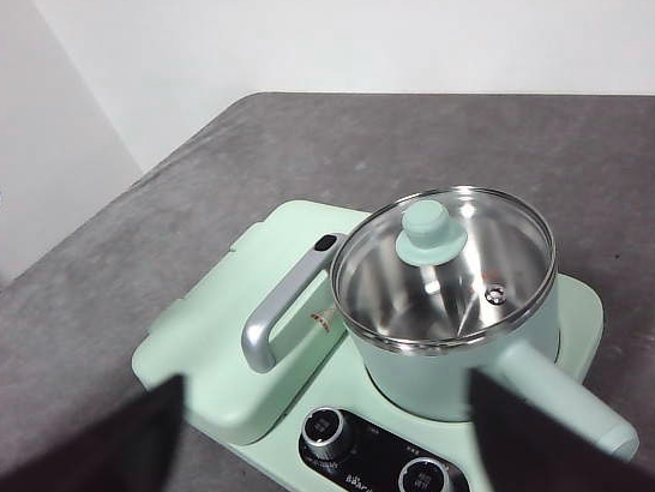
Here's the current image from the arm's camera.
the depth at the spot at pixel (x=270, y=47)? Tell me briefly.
Looking through the camera, the spot at pixel (x=270, y=47) is about 1026mm away.

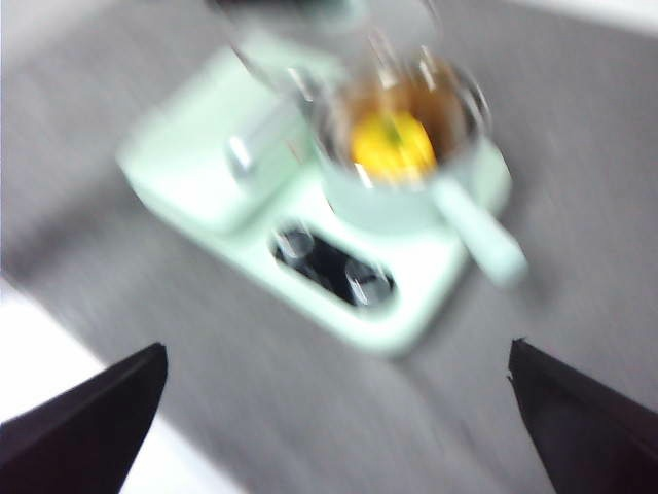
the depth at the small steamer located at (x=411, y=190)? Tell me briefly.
Looking through the camera, the small steamer located at (x=411, y=190) is about 380mm away.

